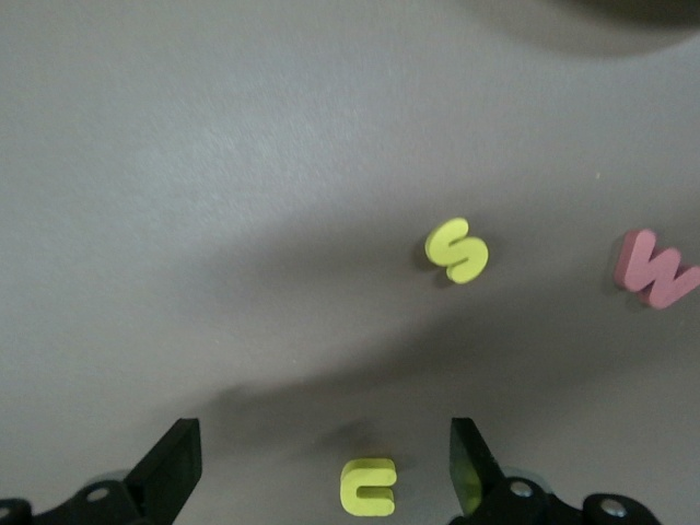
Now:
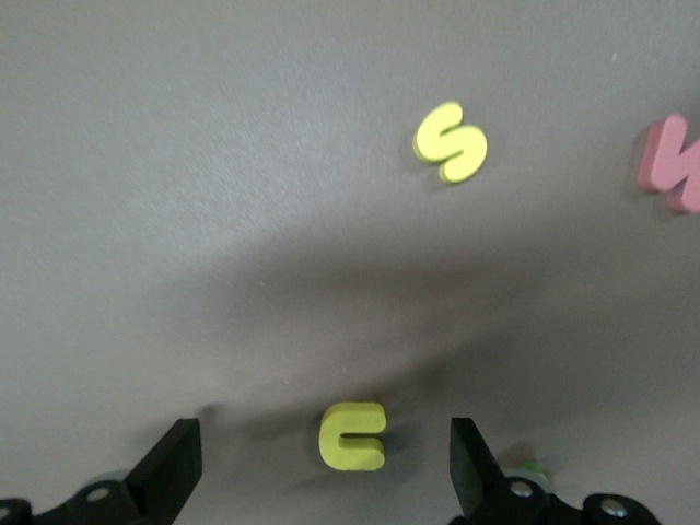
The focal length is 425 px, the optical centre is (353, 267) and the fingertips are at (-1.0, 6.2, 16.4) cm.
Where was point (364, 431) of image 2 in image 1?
[378, 484]
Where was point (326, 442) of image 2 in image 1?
[346, 493]
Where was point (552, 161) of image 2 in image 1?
[543, 263]
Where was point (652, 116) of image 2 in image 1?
[628, 226]
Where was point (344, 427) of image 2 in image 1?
[361, 481]
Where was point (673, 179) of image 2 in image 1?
[643, 282]
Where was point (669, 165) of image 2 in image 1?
[640, 270]
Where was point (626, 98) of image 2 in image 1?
[607, 211]
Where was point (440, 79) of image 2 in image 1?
[450, 194]
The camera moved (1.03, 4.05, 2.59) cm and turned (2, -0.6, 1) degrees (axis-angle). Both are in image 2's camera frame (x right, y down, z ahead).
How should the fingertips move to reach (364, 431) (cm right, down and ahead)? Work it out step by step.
In image 1: (378, 484)
Lens distortion: small
With the camera's turn undone = (378, 484) rotated by (-2, 0.6, -1) degrees = (387, 503)
Shift in y = 503 - 431 = 72 px
Pixels from centre = 503 - 267 = 236 px
Depth = (focal length * move down - pixels from centre * move ahead) / shift = (425 * 4.05 - 236 * 2.59) / 72 = (1721.25 - 611.24) / 72 = 1110.01 / 72 = 15.4 cm
Right of the camera = (x - centre x) * depth / focal length = (364 - 353) * 15.4 / 425 = 0.4 cm
Down from the camera = (y - centre y) * depth / focal length = (431 - 267) * 15.4 / 425 = 5.9 cm
From the fingertips = (right, down, depth) - fingertips = (0.4, 5.9, 15.4) - (-1.0, 6.2, 16.4) = (1.4, -0.3, -1.0) cm
Between the fingers? yes
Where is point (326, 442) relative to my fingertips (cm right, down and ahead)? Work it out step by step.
In image 1: (346, 493)
Lens distortion: small
With the camera's turn undone = (346, 493) rotated by (-2, 0.6, -1) degrees = (355, 512)
Shift in y = 512 - 442 = 70 px
Pixels from centre = 512 - 267 = 245 px
Depth = (focal length * move down - pixels from centre * move ahead) / shift = (425 * 4.05 - 245 * 2.59) / 70 = (1721.25 - 634.55) / 70 = 1086.7 / 70 = 15.5 cm
Right of the camera = (x - centre x) * depth / focal length = (326 - 353) * 15.5 / 425 = -1.0 cm
Down from the camera = (y - centre y) * depth / focal length = (442 - 267) * 15.5 / 425 = 6.4 cm
From the fingertips = (right, down, depth) - fingertips = (-1.0, 6.4, 15.5) - (-1.0, 6.2, 16.4) = (0.0, 0.2, -0.9) cm
Between the fingers? yes
